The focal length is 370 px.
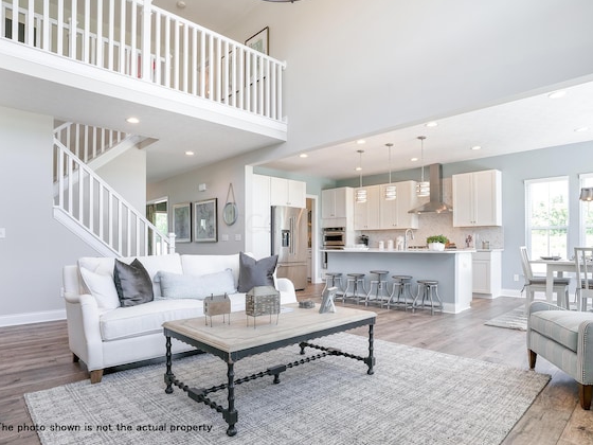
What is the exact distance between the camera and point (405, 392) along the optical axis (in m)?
2.42

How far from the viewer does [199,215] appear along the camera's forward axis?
25.6ft

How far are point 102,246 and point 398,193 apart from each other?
605 cm

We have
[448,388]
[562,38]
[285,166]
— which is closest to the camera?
[448,388]

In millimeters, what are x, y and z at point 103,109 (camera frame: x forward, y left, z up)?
(4411, 2319, 1352)

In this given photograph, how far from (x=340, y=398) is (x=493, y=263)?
5.75 m

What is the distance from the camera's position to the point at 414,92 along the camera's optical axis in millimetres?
4253

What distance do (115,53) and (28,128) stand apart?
2663mm

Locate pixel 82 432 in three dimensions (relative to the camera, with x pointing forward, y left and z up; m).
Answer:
(1.91, 1.12, -1.10)

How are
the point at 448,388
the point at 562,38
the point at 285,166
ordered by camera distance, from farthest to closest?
the point at 285,166 → the point at 562,38 → the point at 448,388

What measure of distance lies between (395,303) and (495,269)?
2443 mm

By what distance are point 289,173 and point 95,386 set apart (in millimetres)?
6815

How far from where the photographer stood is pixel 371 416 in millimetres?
2077

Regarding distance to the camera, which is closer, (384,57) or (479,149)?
(384,57)

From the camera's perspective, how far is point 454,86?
3903mm

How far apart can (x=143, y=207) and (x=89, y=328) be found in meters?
4.12

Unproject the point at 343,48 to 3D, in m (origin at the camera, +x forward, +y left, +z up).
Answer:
(5.07, -0.65, 2.39)

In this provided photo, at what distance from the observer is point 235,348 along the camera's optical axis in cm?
186

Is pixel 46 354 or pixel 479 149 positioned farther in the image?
pixel 479 149

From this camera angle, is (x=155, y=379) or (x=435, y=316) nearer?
(x=155, y=379)

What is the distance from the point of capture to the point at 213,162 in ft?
24.1

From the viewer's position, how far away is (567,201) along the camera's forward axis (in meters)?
6.50

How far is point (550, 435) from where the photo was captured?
6.29 feet
